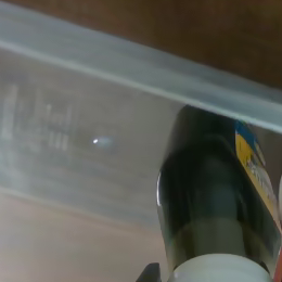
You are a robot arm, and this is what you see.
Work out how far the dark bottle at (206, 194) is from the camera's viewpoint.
3.7in
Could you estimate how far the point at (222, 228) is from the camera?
3.4in
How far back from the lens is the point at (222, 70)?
7.5in
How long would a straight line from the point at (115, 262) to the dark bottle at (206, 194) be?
7.0in
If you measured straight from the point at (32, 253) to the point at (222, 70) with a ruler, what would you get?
7.3in
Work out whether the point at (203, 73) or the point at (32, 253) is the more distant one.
The point at (32, 253)
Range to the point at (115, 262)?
9.9in
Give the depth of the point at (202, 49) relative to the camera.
7.4in
